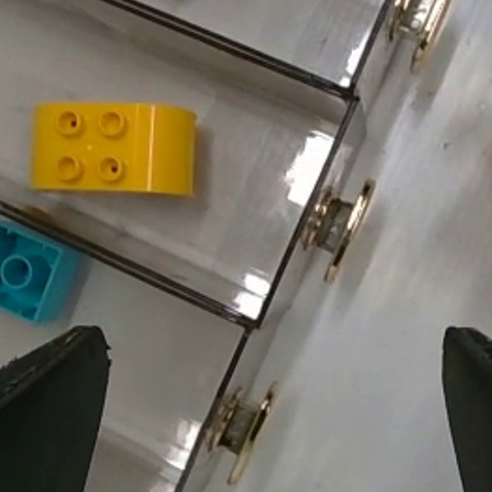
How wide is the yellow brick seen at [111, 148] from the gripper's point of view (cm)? Maybe 3.1 cm.
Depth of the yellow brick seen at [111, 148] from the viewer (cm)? 26.0 cm from the camera.
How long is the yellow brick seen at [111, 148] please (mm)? About 58 mm.
